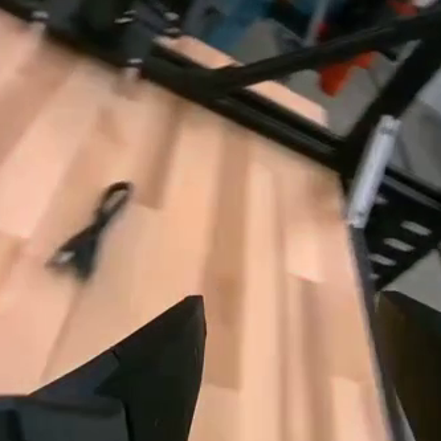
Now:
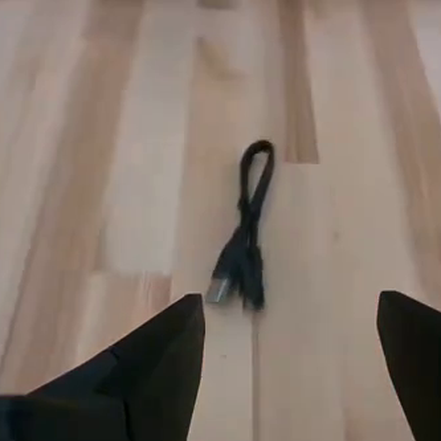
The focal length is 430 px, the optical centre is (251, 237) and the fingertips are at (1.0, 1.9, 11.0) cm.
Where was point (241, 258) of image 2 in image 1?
[85, 245]
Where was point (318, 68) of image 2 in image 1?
[180, 159]
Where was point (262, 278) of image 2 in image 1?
[93, 261]
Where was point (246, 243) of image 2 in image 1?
[92, 237]
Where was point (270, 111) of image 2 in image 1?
[138, 170]
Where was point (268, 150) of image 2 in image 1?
[127, 190]
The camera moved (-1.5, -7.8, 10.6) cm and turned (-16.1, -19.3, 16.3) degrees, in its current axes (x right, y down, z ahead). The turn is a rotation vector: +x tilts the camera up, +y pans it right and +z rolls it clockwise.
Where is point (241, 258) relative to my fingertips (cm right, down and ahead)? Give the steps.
In image 1: (85, 245)
Lens distortion: small
Corrected for the turn = (85, 245) rotated by (16.1, 19.3, -16.3) degrees = (226, 151)
Disparity in y = 151 - 258 = -107 px
Pixels from centre = 151 - 237 = -86 px
Depth = (focal length · move down - pixels from centre · move ahead) / disparity = (430 · (-7.8) - (-86) · 10.6) / (-107) = (-3354 - (-911.6)) / (-107) = -2442.4 / (-107) = 22.8 cm
Right of the camera = (x - centre x) · depth / focal length = (241 - 251) · 22.8 / 430 = -0.5 cm
Down from the camera = (y - centre y) · depth / focal length = (258 - 237) · 22.8 / 430 = 1.1 cm
From the fingertips = (right, down, depth) - fingertips = (-0.5, 1.1, 22.8) - (1.0, 1.9, 11.0) = (-1.5, -0.8, 11.8) cm
Between the fingers? no
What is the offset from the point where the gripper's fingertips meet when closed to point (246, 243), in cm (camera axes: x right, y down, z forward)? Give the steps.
In image 1: (92, 237)
Lens distortion: small
Corrected for the turn = (92, 237) rotated by (16.1, 19.3, -16.3) degrees = (229, 141)
Disparity in y = 141 - 243 = -102 px
Pixels from centre = 141 - 237 = -96 px
Depth = (focal length · move down - pixels from centre · move ahead) / disparity = (430 · (-7.8) - (-96) · 10.6) / (-102) = (-3354 - (-1017.6)) / (-102) = -2336.4 / (-102) = 22.9 cm
Right of the camera = (x - centre x) · depth / focal length = (246 - 251) · 22.9 / 430 = -0.3 cm
Down from the camera = (y - centre y) · depth / focal length = (243 - 237) · 22.9 / 430 = 0.3 cm
From the fingertips = (right, down, depth) - fingertips = (-0.3, 0.3, 22.9) - (1.0, 1.9, 11.0) = (-1.3, -1.6, 11.9) cm
Between the fingers? no
